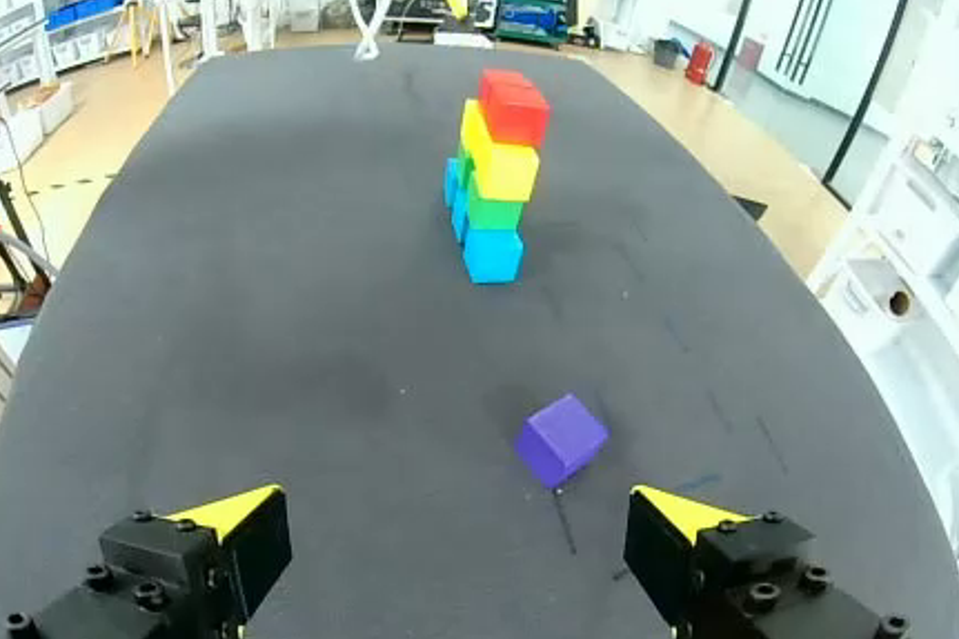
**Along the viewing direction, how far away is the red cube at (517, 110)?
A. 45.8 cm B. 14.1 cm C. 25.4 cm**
C

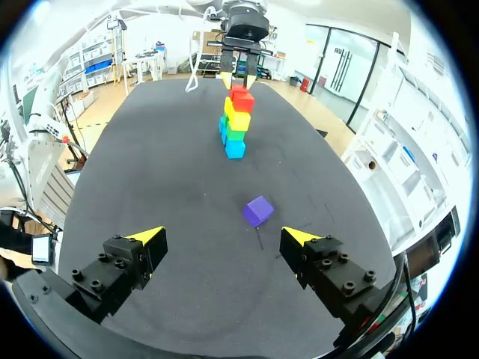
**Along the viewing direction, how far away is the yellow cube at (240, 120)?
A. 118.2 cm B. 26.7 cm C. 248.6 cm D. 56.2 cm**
B

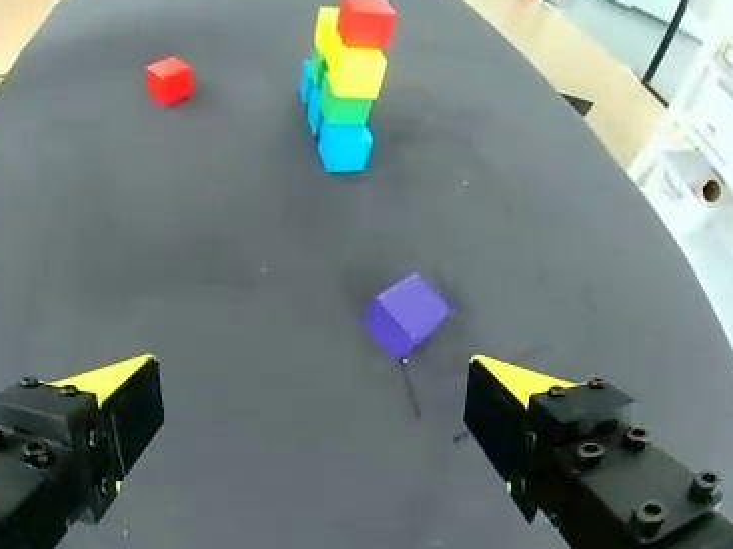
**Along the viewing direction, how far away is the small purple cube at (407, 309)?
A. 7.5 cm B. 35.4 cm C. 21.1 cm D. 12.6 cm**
C

